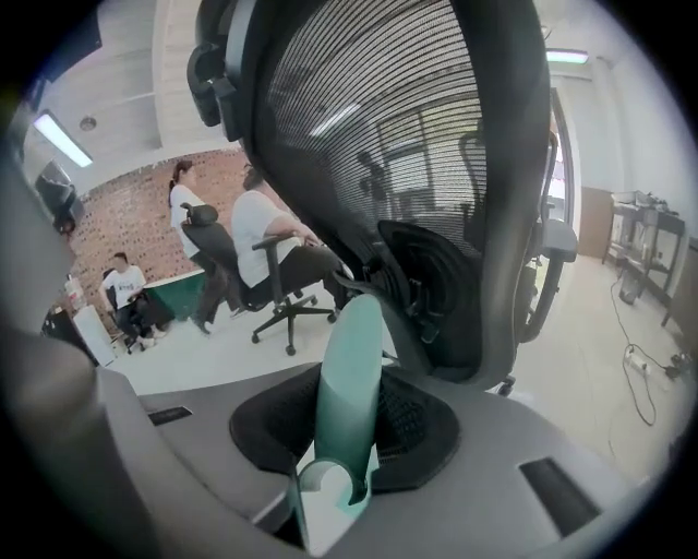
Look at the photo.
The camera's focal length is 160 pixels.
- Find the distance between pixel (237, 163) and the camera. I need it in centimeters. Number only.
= 314
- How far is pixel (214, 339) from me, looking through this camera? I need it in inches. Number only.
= 68
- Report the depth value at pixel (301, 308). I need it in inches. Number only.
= 66
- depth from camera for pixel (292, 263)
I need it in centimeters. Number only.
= 117
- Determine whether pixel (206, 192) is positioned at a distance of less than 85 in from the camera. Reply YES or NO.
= NO
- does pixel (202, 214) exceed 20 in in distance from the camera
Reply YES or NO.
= YES
